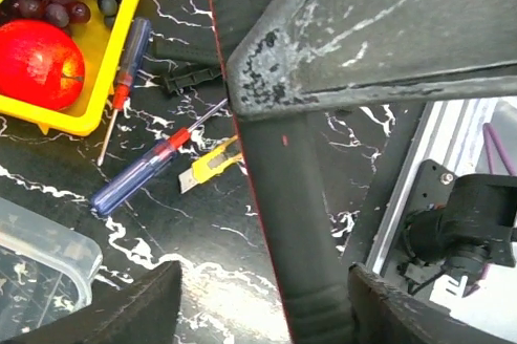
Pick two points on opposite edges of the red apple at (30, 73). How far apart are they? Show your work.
Actual size ≈ 7.0 cm
Endpoints: (22, 101), (47, 23)
Size in the image = √((47 - 22)² + (101 - 23)²) = 82 px
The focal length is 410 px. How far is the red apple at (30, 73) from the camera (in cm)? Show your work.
Depth = focal length × actual size / size in the image = 410 × 7.0 / 82 = 35.0 cm
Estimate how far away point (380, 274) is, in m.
0.481
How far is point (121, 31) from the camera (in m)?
0.370
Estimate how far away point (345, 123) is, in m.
0.501
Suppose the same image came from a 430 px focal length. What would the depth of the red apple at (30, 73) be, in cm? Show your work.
Depth = focal length × actual size / size in the image = 430 × 7.0 / 82 = 36.7 cm
